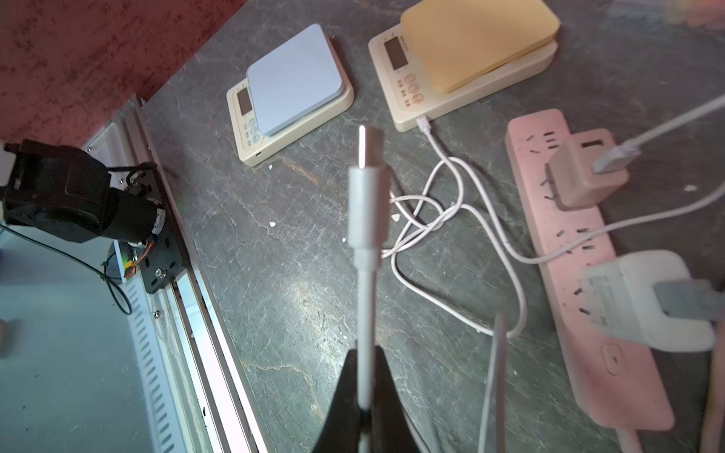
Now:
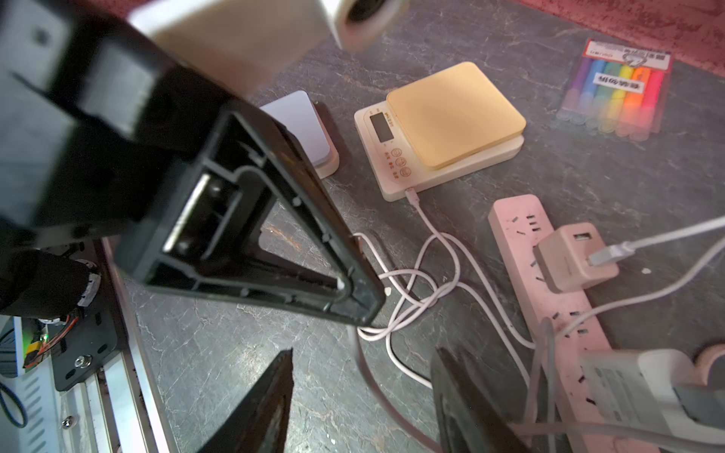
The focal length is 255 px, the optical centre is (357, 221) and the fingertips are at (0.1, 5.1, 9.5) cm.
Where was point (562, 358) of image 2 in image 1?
[560, 272]
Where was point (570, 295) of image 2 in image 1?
[581, 212]
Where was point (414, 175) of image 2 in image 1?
[427, 100]
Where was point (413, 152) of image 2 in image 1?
[427, 76]
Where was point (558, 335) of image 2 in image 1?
[559, 251]
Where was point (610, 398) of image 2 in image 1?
[599, 305]
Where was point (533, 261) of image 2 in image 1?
[544, 180]
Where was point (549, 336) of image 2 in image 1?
[547, 252]
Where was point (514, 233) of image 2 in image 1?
[526, 152]
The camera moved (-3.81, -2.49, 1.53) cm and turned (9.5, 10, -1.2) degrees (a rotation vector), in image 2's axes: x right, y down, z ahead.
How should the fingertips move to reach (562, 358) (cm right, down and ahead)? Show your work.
Same point in image 1: (560, 272)
Lens distortion: small
Without the rotation = (560, 272) rotated by (-9.5, -10, 1.2) degrees = (501, 313)
Parallax in x = 501 − 562 = -61 px
Pixels from centre = 501 − 357 = 144 px
Depth = (focal length × move right − pixels from centre × move ahead) ÷ parallax = (255 × (-3.81) − 144 × 1.53) ÷ (-61) = (-971.55 − 220.32) ÷ (-61) = -1191.87 ÷ (-61) = 19.5 cm
Right of the camera ≈ 15.8 cm
Down from the camera ≈ 9.8 cm
From the fingertips = (right, down, depth) − fingertips = (15.8, 9.8, 19.5) − (0.1, 5.1, 9.5) = (15.7, 4.7, 10.0) cm
Is that point where the fingertips would close? no
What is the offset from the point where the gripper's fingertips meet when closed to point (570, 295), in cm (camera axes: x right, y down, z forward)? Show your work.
Same point in image 1: (581, 212)
Lens distortion: small
Without the rotation = (581, 212) rotated by (-9.5, -10, 1.2) degrees = (513, 257)
Parallax in x = 513 − 570 = -57 px
Pixels from centre = 513 − 357 = 156 px
Depth = (focal length × move right − pixels from centre × move ahead) ÷ parallax = (255 × (-3.81) − 156 × 1.53) ÷ (-57) = (-971.55 − 238.68) ÷ (-57) = -1210.23 ÷ (-57) = 21.2 cm
Right of the camera ≈ 17.8 cm
Down from the camera ≈ 5.7 cm
From the fingertips = (right, down, depth) − fingertips = (17.8, 5.7, 21.2) − (0.1, 5.1, 9.5) = (17.7, 0.6, 11.7) cm
Is that point where the fingertips would close? no
